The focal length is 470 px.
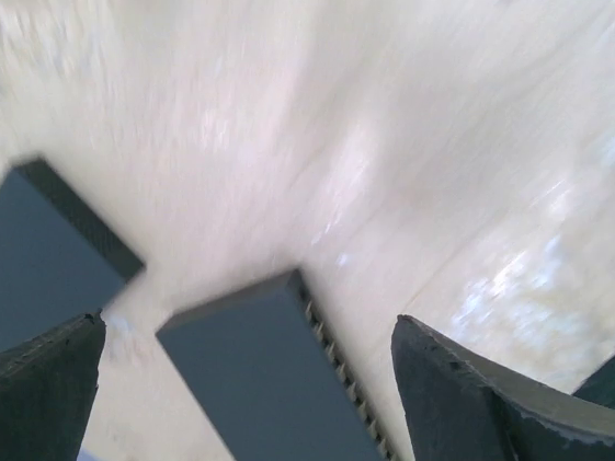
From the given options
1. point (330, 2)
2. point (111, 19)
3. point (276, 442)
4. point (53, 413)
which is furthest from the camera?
point (276, 442)

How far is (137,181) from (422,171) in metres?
0.17

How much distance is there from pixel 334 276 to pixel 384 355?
58mm

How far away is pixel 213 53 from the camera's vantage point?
24.4 cm

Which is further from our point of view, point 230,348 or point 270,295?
point 230,348

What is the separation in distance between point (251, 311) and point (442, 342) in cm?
16.2

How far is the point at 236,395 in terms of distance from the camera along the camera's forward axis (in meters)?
0.29

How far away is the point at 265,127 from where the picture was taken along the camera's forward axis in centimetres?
25.1

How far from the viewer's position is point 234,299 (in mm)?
276

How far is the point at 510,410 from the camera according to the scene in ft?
0.26

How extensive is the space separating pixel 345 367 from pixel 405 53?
17.5 cm

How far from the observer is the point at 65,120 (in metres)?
0.28

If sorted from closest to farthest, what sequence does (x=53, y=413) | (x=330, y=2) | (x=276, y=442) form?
(x=53, y=413)
(x=330, y=2)
(x=276, y=442)

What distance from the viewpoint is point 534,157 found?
0.23 metres

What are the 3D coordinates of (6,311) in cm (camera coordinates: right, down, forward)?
(-21.4, 5.7, 31.5)

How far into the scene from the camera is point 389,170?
0.24 meters

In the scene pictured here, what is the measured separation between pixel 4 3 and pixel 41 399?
0.853 ft

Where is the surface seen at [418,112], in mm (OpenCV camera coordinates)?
(52, -56, 231)

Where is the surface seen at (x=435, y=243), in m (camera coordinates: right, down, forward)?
(0.066, 0.007, 0.251)

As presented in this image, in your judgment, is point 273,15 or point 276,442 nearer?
point 273,15

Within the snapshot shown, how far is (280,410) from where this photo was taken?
0.29 m

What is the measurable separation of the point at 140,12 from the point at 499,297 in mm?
241
